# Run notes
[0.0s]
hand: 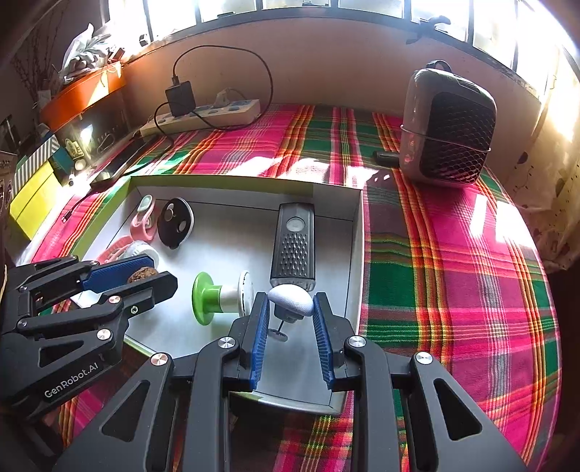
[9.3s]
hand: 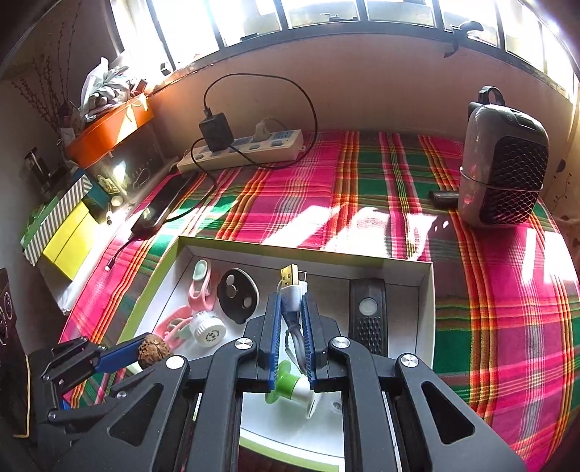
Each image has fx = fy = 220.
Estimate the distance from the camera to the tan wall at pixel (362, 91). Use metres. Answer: 0.316
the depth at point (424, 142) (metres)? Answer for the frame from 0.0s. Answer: 0.173
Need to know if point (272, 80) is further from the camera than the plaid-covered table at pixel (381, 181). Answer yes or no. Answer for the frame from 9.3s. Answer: yes
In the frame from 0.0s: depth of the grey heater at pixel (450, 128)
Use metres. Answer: 0.152
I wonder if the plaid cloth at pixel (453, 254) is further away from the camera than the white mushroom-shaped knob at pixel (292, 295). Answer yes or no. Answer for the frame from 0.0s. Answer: yes
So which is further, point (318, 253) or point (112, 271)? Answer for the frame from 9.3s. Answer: point (112, 271)
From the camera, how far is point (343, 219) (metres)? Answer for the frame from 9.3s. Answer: 0.231
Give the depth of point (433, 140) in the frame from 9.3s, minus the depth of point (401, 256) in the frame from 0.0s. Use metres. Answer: 0.153
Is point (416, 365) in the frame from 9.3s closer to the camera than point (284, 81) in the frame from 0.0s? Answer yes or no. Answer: yes
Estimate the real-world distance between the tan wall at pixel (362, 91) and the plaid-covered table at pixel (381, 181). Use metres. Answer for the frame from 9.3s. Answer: 0.200
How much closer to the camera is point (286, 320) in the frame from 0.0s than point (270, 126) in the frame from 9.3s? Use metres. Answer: 0.274
